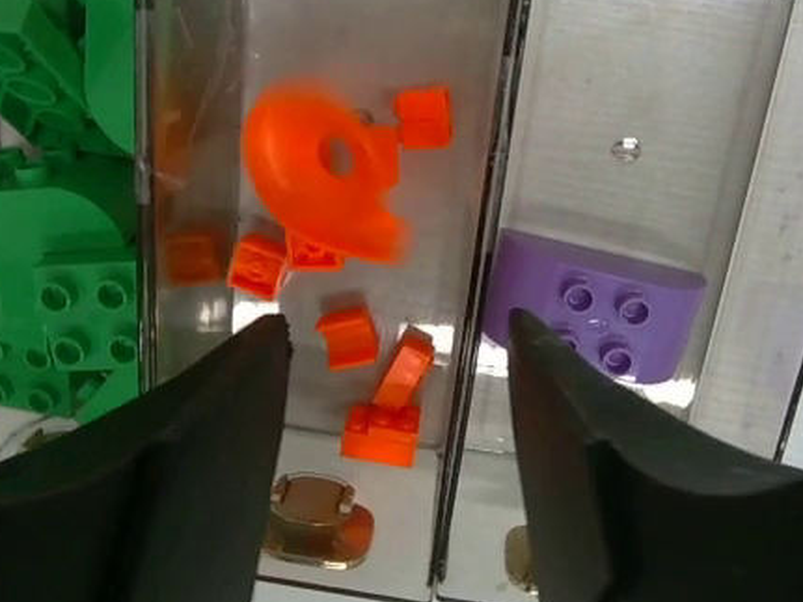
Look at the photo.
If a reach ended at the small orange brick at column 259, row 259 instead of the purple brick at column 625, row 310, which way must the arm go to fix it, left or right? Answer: Right
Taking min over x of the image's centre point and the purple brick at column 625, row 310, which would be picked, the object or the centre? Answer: The centre
